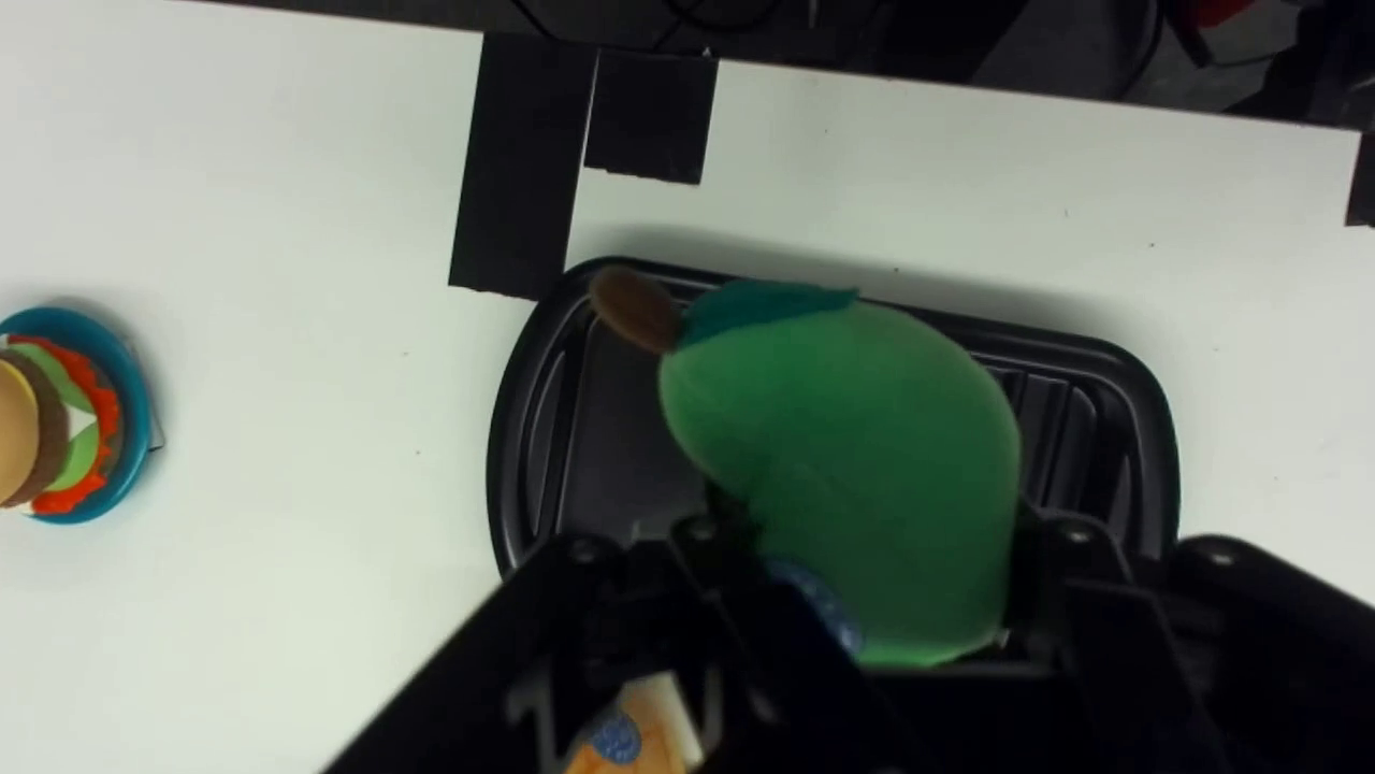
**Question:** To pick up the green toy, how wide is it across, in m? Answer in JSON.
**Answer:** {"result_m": 0.047}

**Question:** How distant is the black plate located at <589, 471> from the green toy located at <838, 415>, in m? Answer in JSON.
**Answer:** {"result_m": 0.217}

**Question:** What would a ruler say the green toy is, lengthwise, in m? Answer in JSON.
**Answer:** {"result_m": 0.075}

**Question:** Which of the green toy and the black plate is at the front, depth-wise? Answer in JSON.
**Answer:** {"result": "green toy"}

